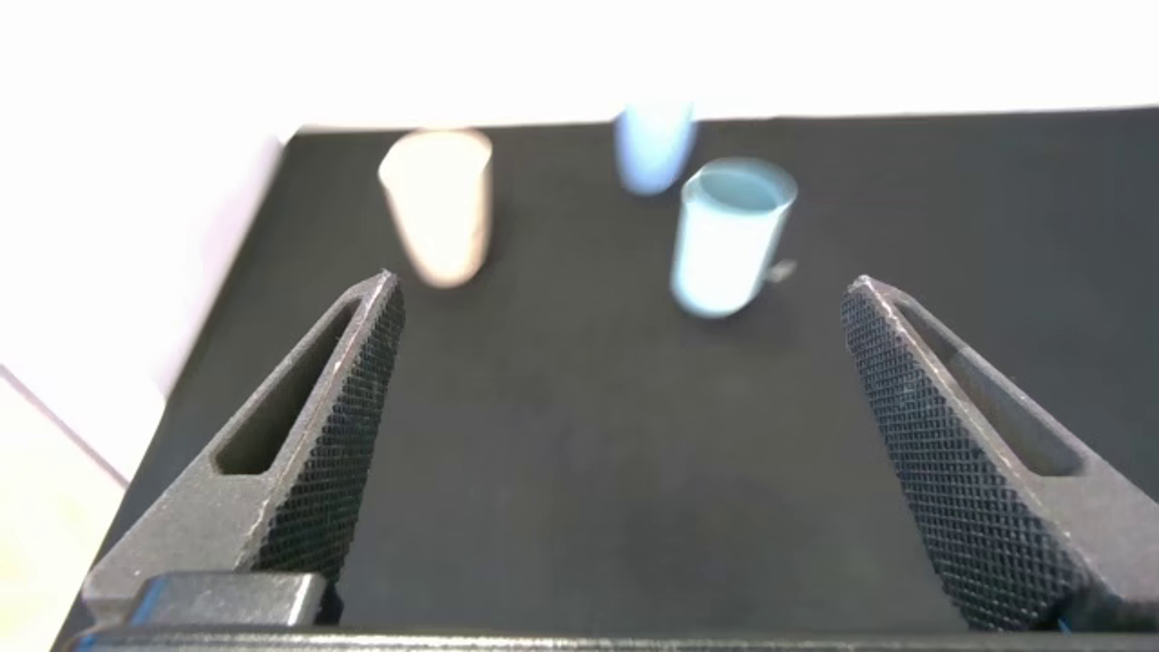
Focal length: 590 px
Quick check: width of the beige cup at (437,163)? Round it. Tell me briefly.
Somewhere near 0.08m.
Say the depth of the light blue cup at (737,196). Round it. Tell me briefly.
0.46m from the camera.
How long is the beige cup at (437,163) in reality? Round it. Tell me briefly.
Best guess, 0.13m.
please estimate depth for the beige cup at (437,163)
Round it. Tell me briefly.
Around 0.47m.
